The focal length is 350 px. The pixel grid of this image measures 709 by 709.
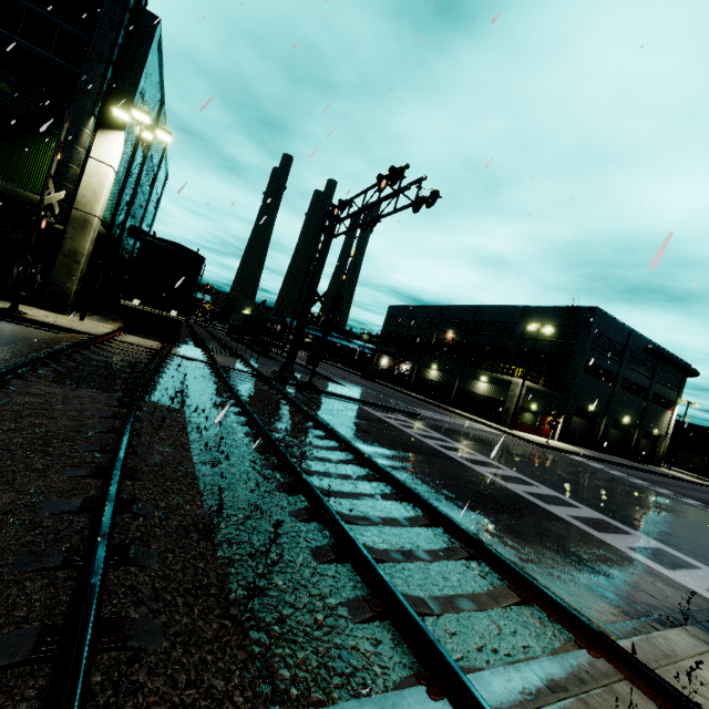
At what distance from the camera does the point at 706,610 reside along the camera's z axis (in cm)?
586

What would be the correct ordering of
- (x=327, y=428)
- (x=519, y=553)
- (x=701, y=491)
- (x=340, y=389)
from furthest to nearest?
(x=701, y=491) → (x=340, y=389) → (x=327, y=428) → (x=519, y=553)

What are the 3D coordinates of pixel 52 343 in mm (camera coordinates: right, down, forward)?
(-9061, -316, 10641)

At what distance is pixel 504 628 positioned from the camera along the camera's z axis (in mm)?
3568

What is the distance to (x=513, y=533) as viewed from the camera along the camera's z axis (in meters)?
6.92

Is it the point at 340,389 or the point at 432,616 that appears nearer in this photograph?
the point at 432,616

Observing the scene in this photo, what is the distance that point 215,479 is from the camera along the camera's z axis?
16.8 ft

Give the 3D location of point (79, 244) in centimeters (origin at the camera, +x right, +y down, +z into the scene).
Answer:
(-1298, -520, 1672)

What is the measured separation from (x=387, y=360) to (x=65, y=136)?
5807cm

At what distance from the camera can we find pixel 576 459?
1062 inches

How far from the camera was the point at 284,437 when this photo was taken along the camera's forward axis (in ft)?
26.7

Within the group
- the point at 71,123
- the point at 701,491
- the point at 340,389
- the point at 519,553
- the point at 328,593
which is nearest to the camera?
the point at 328,593

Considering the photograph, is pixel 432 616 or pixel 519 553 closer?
pixel 432 616

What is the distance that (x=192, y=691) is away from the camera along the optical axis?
2.11m

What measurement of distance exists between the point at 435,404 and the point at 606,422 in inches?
828

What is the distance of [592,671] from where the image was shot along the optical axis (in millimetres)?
3180

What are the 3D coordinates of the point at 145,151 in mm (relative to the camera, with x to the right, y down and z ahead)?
(-14119, -13745, 23969)

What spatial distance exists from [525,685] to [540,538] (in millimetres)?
5003

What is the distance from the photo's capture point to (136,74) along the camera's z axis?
664 inches

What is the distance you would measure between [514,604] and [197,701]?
3433 mm

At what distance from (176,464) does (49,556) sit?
2541 mm

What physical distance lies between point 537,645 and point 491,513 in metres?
4.50

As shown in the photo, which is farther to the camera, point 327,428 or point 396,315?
point 396,315
